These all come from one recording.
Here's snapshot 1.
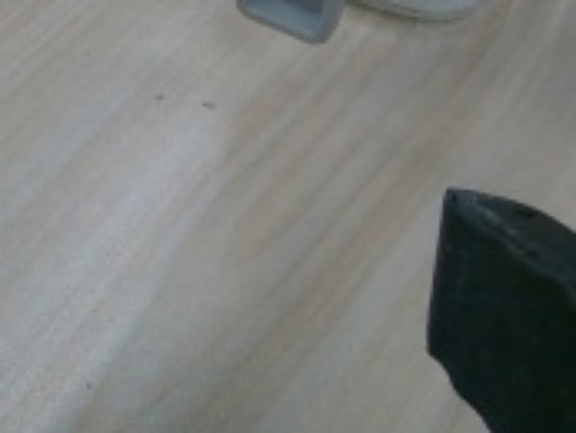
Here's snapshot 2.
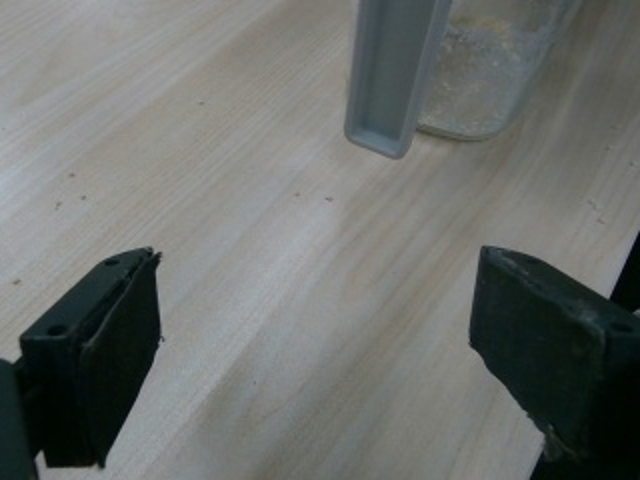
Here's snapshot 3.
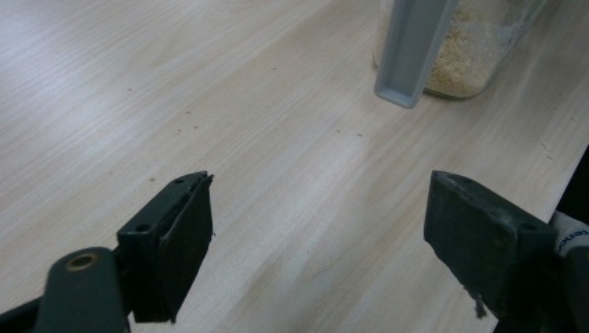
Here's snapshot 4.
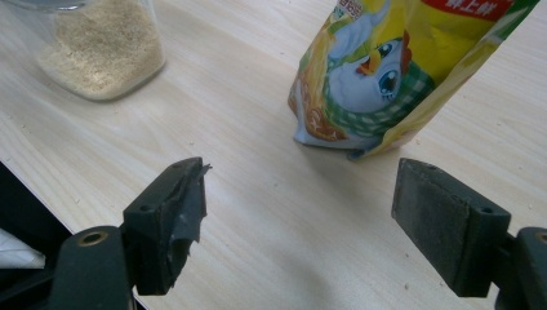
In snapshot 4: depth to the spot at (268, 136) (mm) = 192
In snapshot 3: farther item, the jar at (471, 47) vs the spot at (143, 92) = spot at (143, 92)
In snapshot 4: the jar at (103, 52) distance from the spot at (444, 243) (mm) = 217
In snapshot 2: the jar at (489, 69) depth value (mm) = 173
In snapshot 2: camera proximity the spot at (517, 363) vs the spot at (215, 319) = spot at (517, 363)
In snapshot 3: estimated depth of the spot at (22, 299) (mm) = 124
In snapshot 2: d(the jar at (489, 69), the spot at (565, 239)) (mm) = 71
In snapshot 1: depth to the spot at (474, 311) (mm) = 92
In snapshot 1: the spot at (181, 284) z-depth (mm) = 146
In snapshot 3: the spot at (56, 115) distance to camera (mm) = 189
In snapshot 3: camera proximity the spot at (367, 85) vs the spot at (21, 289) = spot at (21, 289)
